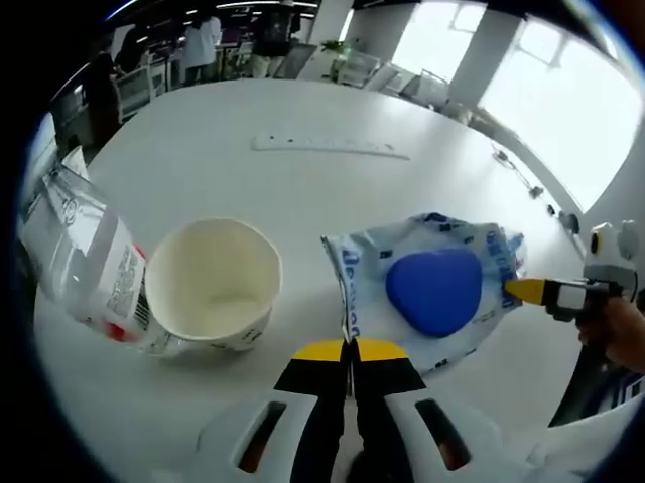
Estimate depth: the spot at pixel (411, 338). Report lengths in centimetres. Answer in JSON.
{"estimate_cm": 14.1}
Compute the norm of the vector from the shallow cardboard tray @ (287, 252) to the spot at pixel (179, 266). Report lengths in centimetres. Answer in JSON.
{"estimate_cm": null}
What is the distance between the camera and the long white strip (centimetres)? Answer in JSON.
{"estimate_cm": 34.0}
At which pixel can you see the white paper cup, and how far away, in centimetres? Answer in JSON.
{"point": [214, 287], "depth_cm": 13.5}
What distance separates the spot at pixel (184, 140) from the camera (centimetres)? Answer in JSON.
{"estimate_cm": 27.0}
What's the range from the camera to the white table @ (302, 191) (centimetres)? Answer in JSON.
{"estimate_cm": 25.4}
